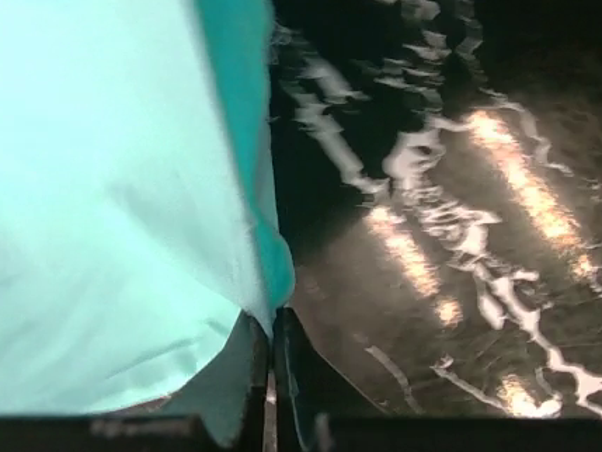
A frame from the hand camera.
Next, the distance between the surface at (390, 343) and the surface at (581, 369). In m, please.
0.079 m
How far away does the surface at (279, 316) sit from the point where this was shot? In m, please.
0.131 m
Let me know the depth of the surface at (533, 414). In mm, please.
230 mm
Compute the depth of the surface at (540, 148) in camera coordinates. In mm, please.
168 mm
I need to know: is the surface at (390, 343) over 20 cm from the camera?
Yes
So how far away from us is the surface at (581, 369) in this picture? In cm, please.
20.5 cm
